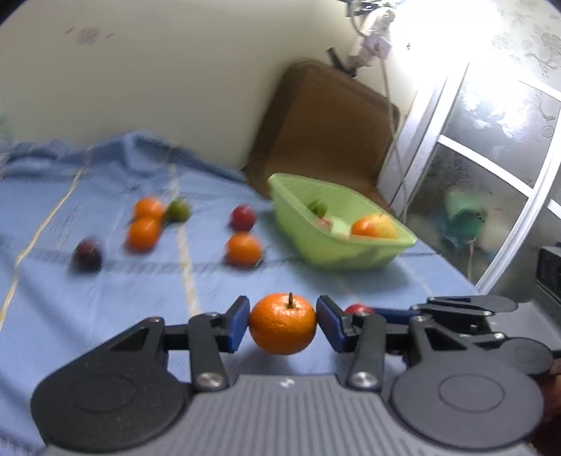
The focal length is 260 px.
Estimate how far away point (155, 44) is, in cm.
27.9
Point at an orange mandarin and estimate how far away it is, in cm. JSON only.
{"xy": [282, 323], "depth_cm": 12.7}
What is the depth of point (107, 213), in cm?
23.3
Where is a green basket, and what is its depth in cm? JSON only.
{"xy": [354, 253], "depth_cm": 27.0}
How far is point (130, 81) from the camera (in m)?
0.299
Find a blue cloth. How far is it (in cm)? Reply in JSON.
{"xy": [105, 298], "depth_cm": 15.2}
